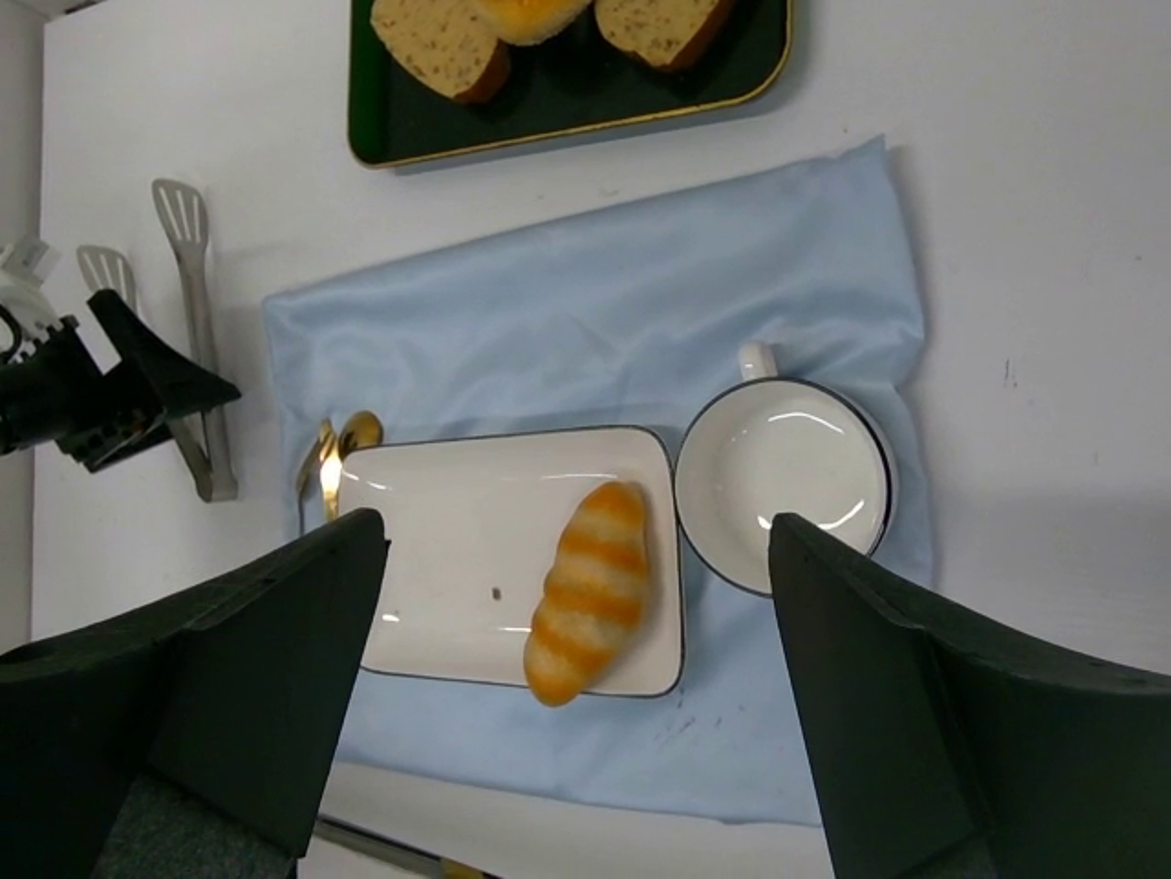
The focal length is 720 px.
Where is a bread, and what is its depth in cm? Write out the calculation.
Pixel: (588, 590)
Opposite edges: (559, 705), (633, 484)
Apparent size = √((633 - 559)² + (705 - 484)²) = 233 px
Actual size ≈ 13.0 cm
Distance = focal length · actual size / apparent size = 720 · 13.0 / 233 = 40.2 cm
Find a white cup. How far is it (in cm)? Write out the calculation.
Pixel: (784, 480)
Opposite edges: (692, 427), (873, 548)
Apparent size = √((873 - 692)² + (548 - 427)²) = 218 px
Actual size ≈ 10.4 cm
Distance = focal length · actual size / apparent size = 720 · 10.4 / 218 = 34.3 cm
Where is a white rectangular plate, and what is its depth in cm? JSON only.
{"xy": [440, 550], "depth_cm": 48.2}
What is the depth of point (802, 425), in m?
0.366
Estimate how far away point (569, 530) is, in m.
0.408
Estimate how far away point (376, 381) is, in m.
0.521
